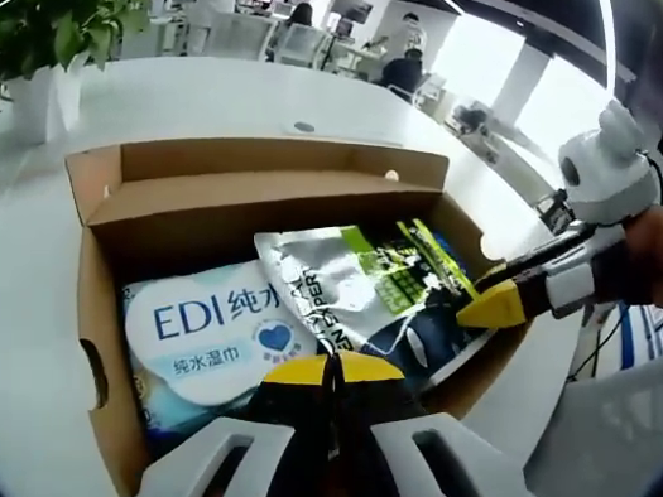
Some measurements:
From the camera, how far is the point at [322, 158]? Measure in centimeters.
33.0
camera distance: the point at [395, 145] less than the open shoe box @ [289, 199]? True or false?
False.
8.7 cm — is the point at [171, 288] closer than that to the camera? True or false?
False.
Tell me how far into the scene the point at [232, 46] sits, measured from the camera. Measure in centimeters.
144.9
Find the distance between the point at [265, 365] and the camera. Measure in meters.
0.116
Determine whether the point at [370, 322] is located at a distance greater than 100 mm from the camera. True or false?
True.
